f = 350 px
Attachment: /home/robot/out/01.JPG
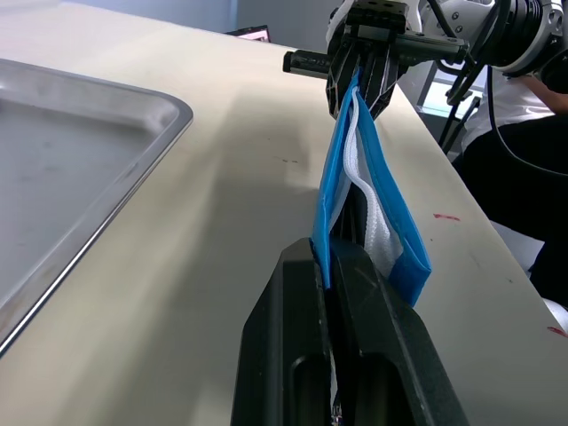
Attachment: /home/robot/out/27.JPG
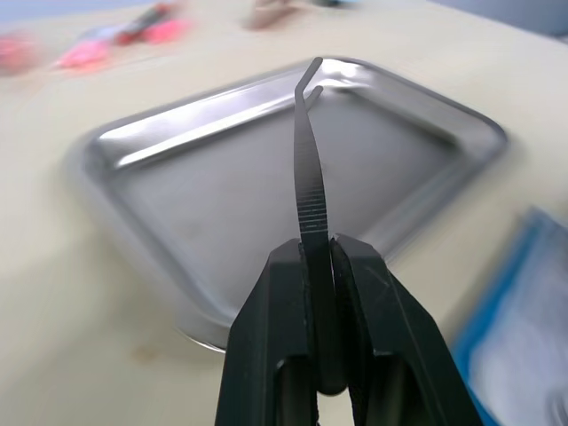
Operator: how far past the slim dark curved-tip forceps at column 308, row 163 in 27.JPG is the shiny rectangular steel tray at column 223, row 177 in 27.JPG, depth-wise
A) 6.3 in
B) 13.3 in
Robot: A)
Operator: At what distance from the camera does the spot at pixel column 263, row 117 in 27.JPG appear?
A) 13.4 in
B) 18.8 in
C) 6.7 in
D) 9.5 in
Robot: A)
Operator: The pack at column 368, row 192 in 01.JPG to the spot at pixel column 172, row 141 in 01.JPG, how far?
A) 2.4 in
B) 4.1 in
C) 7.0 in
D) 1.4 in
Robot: C)
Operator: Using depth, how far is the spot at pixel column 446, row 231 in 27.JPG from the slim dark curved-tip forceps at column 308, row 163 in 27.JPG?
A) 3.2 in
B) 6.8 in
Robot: B)
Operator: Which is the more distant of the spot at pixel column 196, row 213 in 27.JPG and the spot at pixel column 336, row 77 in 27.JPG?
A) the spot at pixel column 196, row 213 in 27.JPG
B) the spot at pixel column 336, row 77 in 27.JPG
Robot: B)
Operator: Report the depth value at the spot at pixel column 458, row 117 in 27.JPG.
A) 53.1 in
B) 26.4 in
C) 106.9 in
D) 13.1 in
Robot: D)
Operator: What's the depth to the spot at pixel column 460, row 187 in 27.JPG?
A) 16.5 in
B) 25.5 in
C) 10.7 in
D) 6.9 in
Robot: C)
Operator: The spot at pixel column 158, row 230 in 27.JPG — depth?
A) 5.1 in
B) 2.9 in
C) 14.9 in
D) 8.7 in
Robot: D)
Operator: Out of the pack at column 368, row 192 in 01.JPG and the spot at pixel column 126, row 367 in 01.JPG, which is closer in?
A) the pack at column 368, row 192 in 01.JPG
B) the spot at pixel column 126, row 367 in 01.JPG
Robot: A)
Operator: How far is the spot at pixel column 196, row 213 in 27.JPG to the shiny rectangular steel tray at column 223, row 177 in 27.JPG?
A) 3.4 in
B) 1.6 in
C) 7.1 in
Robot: B)
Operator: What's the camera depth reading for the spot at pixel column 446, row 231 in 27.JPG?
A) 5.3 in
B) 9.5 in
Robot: B)
